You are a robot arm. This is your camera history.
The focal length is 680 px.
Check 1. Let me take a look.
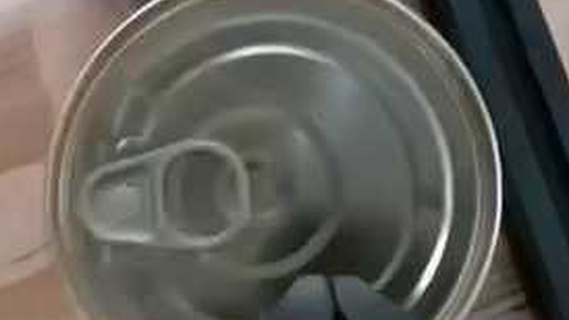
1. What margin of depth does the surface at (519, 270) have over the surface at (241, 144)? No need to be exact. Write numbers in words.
Four centimetres
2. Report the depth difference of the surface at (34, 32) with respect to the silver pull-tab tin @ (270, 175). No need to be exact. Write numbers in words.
Five centimetres
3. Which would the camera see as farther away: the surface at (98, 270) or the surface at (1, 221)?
The surface at (1, 221)
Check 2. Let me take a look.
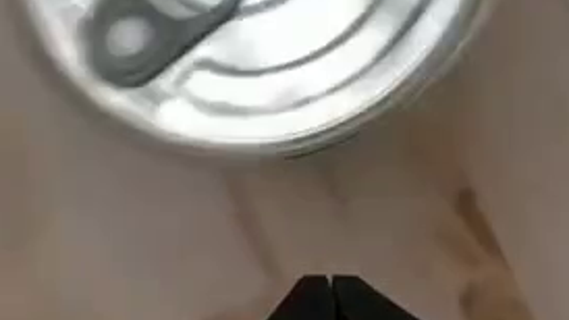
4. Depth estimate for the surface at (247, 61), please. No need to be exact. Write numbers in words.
Fifteen centimetres
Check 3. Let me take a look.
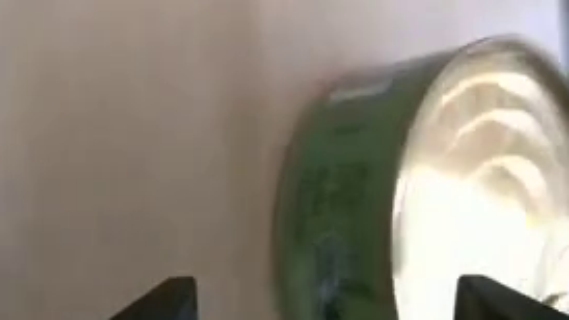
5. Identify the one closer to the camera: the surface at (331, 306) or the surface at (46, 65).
The surface at (46, 65)
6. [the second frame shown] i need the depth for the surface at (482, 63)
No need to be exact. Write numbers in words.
Fourteen centimetres
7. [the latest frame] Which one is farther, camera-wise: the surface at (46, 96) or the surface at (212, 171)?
The surface at (212, 171)
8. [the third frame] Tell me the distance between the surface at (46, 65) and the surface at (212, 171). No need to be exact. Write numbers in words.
Four centimetres
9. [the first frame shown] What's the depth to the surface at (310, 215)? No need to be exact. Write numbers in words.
Thirteen centimetres
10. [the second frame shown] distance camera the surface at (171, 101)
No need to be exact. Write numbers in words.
Fifteen centimetres
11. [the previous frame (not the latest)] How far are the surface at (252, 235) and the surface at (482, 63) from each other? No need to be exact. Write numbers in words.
Six centimetres
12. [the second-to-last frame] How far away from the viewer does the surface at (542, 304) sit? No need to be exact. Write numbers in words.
Fourteen centimetres
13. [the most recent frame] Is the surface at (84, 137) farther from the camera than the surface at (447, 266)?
No
